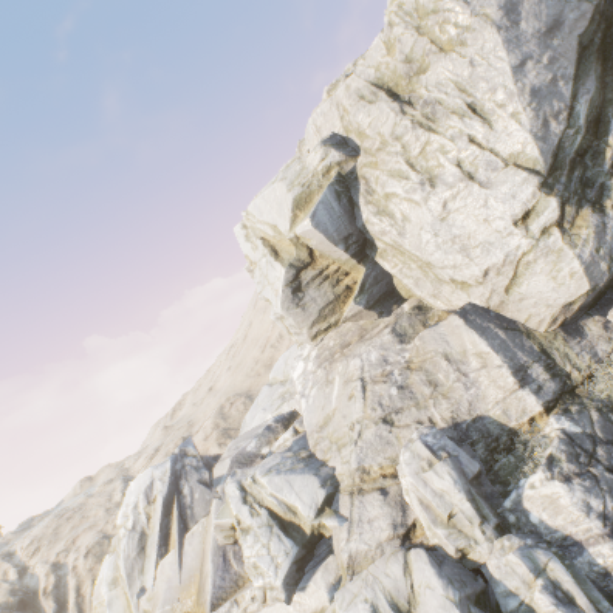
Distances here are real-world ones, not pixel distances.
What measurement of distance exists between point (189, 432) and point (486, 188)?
1539 inches

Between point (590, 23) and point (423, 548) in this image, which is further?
point (590, 23)

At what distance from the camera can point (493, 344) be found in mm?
17576

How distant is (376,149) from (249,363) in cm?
3724

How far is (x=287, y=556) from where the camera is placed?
681 inches

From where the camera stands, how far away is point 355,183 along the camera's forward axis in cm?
2277

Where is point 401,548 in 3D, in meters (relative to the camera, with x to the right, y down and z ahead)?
(3.10, 7.85, 15.35)

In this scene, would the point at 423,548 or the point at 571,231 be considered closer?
the point at 423,548

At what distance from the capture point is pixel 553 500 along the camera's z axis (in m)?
13.6

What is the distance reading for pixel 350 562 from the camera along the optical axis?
16.1m

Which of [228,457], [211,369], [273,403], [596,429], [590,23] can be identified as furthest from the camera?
[211,369]

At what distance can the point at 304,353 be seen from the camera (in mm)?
25826

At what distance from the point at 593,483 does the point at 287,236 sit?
16373 mm

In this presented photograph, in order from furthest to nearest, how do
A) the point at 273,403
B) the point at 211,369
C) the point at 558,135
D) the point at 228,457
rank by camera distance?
the point at 211,369 > the point at 273,403 > the point at 228,457 > the point at 558,135

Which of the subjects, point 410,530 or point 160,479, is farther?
point 160,479

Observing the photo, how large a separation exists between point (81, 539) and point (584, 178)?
39.3 metres

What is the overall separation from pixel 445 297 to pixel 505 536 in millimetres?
9744

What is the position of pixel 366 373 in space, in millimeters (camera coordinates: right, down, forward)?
(2570, 2880, 20629)

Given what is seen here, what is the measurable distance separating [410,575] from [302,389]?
10928mm

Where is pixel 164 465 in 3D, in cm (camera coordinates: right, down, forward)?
(-721, 823, 2565)

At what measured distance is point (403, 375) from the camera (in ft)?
64.4

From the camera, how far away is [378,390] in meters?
19.8

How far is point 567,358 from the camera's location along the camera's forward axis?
16.6 m
